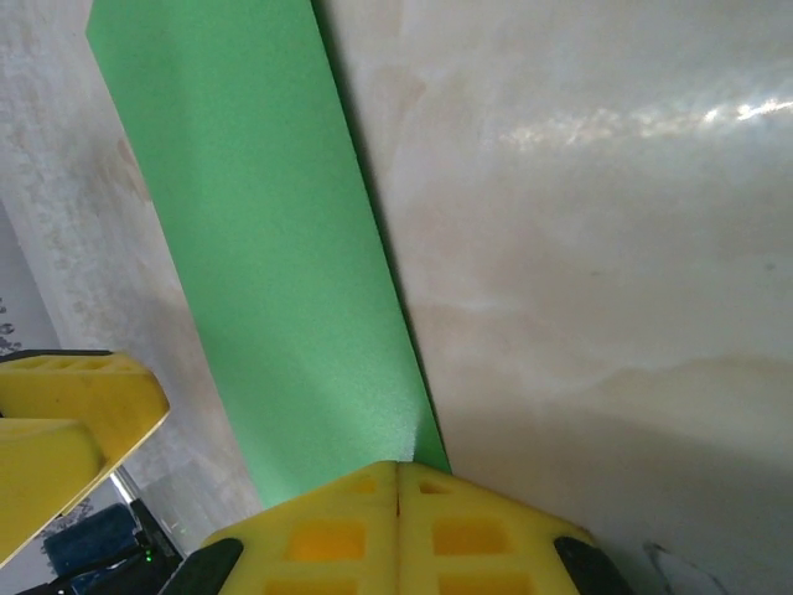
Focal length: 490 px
EE vertical move in image to aim at the green sheet at (224, 93): up
sideways offset of the green sheet at (224, 93) from fingertips (m; count right as positive): -0.03
tool tip to the green sheet at (224, 93) along axis (m): 0.03
